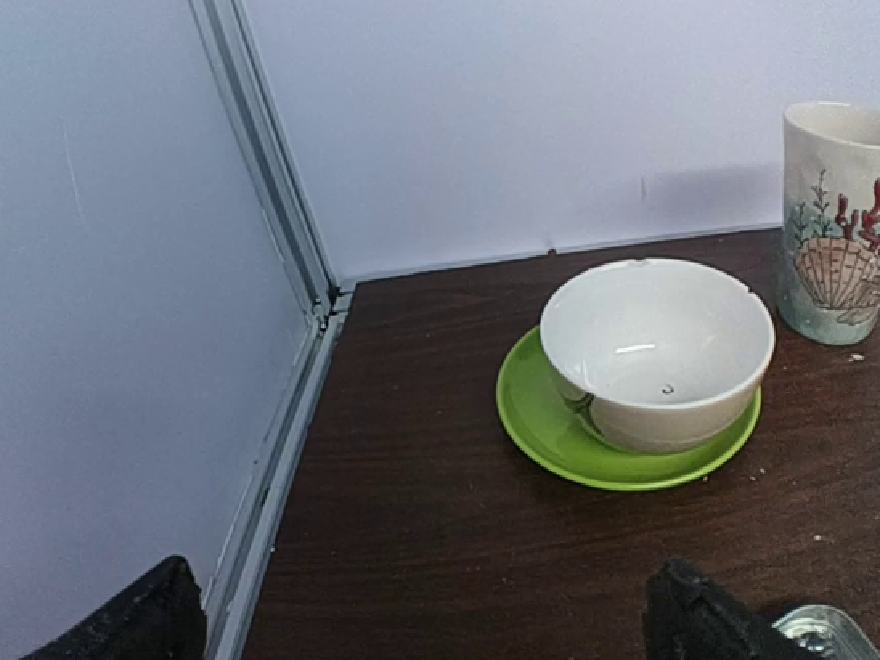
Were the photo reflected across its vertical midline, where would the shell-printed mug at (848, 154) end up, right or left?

Left

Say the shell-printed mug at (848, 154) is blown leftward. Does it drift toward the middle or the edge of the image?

The middle

